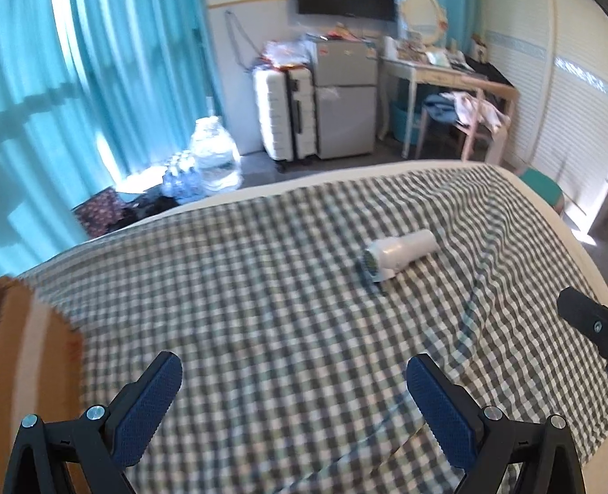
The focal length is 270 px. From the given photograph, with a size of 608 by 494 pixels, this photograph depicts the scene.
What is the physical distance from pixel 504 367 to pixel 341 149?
1.667 metres

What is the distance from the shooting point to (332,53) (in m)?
1.251

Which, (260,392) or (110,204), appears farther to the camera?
(110,204)

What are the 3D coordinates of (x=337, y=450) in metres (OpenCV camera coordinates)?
(0.030, 0.171, 0.185)

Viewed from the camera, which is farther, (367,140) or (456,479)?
(367,140)

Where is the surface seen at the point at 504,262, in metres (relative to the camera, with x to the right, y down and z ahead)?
(0.275, 0.013, 0.302)

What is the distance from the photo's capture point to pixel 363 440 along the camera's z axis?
189 mm

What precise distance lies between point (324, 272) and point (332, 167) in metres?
1.469

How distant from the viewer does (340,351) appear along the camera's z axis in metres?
0.248

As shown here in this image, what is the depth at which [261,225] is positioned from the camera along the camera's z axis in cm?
35.9

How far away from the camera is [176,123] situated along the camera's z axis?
1648 millimetres

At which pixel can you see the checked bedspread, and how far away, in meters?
[260, 310], 0.285 meters

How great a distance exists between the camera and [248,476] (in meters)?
0.169

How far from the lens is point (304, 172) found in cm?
164.7

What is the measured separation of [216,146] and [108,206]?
74.8cm

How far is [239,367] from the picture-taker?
24.3 centimetres

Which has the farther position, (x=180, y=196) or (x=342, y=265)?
(x=180, y=196)

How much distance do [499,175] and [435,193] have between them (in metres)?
0.234
